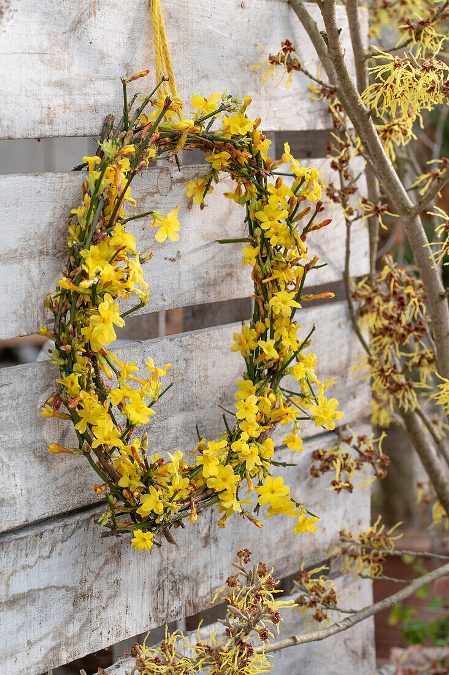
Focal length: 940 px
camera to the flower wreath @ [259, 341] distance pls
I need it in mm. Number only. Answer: 635
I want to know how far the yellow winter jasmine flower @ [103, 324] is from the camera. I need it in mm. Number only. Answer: 547
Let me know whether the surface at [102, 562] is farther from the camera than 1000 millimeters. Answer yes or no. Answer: No
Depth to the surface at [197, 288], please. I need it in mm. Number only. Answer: 666
